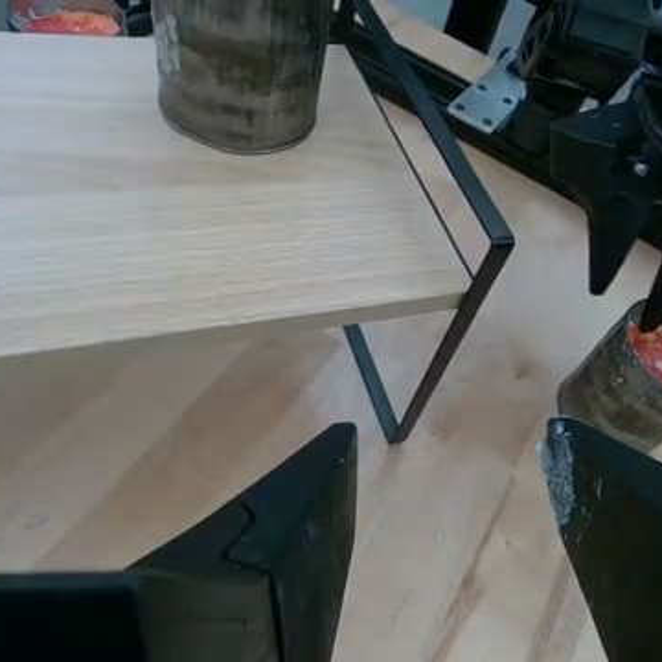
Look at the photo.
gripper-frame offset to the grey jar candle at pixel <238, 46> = 74 millimeters to the left, 84 millimeters up, 170 millimeters forward
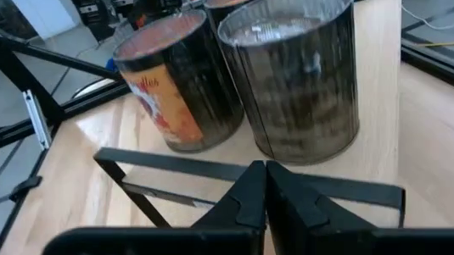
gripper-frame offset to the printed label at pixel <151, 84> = 68 millimeters to the left, 17 millimeters up, 87 millimeters forward
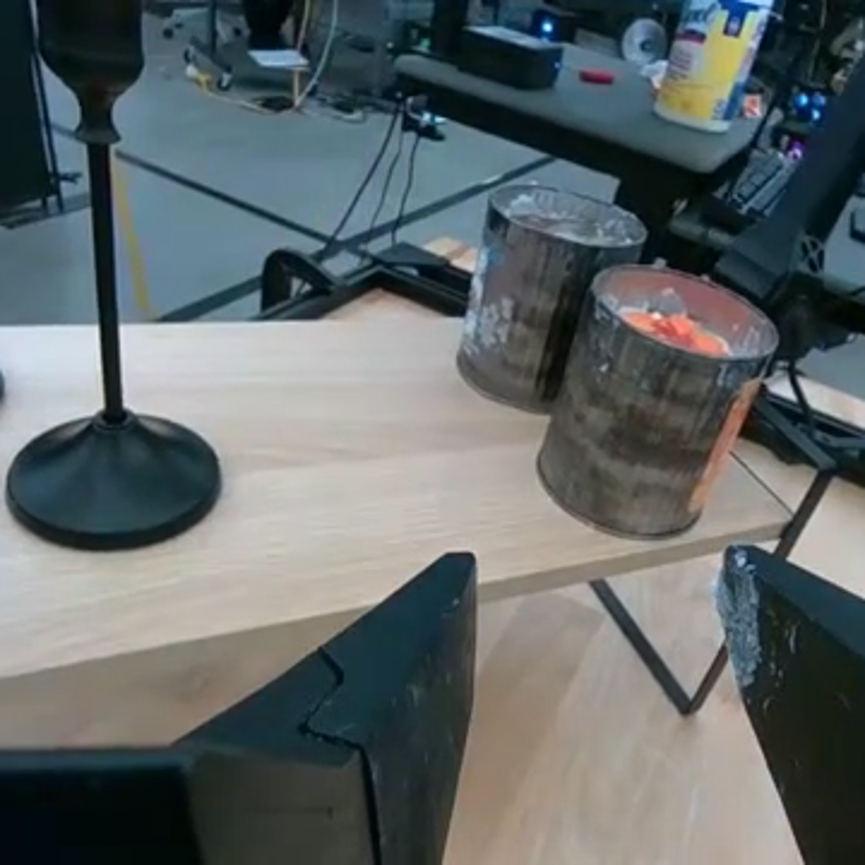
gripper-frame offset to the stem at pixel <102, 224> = 133 millimeters to the left, 38 millimeters up, 135 millimeters forward
